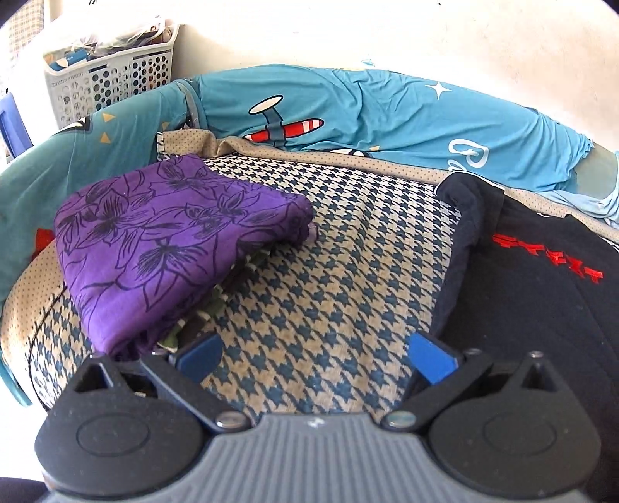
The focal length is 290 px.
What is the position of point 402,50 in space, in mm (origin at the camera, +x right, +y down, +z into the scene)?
(171, -430, 436)

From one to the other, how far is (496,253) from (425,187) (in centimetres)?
17.4

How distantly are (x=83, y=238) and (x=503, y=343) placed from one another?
43.6 centimetres

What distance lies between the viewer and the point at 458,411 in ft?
0.20

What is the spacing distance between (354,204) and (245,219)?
0.18 m

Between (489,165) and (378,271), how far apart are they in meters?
0.34

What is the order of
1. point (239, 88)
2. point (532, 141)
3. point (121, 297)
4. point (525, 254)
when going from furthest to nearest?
1. point (239, 88)
2. point (532, 141)
3. point (525, 254)
4. point (121, 297)

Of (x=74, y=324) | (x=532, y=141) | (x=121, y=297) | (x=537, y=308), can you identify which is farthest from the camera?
(x=532, y=141)

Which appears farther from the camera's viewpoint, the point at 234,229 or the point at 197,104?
the point at 197,104

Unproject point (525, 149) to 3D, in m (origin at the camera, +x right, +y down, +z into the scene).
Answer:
(0.385, -0.217, 0.394)

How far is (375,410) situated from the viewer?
0.648 ft

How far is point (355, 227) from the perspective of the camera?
0.35 meters

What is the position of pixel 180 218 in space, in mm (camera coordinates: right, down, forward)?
(-135, -48, 262)

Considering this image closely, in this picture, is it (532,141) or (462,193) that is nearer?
(462,193)

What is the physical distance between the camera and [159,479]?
0.04m

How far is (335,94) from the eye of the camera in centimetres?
45.6

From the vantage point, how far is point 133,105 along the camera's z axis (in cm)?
38.2

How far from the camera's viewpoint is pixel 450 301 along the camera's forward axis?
24.5 cm

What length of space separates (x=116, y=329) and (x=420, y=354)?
19.8 centimetres

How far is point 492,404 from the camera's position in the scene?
6.1 centimetres

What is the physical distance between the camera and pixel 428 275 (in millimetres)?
308

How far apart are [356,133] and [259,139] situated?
19.1 cm

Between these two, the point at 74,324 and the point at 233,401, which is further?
the point at 74,324
